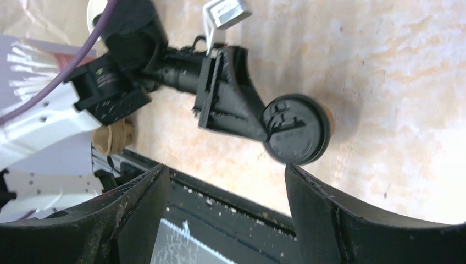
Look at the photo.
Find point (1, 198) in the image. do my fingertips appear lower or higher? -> Higher
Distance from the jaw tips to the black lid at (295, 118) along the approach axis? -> About 11.2 cm
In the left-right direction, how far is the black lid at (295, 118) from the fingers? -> Right by 7.7 cm
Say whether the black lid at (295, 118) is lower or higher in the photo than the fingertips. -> Higher
